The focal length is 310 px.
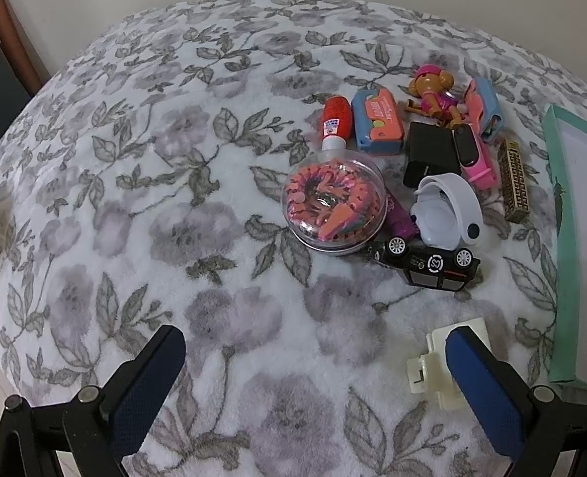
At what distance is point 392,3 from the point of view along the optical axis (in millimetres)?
397

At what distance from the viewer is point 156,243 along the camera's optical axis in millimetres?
228

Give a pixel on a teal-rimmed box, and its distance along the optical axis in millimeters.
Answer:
(567, 247), 173 millimeters

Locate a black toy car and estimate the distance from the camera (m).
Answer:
(431, 264), 0.171 m

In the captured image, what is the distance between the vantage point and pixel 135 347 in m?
0.193

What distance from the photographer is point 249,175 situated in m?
0.248

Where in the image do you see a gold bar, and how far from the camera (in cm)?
[515,180], 20.1 cm

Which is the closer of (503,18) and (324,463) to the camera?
(324,463)

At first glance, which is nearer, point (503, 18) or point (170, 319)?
point (170, 319)

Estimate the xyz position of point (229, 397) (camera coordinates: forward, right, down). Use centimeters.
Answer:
(17.4, -4.1, 9.9)

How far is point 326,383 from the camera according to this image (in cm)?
17.3

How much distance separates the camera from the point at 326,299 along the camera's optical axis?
0.646 ft

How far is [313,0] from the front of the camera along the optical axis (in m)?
0.414

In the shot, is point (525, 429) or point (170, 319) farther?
point (170, 319)

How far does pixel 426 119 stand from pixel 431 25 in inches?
9.62

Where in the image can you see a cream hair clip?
(441, 363)

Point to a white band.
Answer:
[448, 209]

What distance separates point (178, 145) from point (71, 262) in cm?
15.1

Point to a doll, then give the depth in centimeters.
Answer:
(433, 93), 24.7 centimeters

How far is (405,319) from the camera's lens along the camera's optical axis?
0.607 feet

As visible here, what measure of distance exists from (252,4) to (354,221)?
48.4cm

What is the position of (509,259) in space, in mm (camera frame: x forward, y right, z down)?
(193, 163, 16)

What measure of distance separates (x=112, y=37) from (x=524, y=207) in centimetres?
74.2
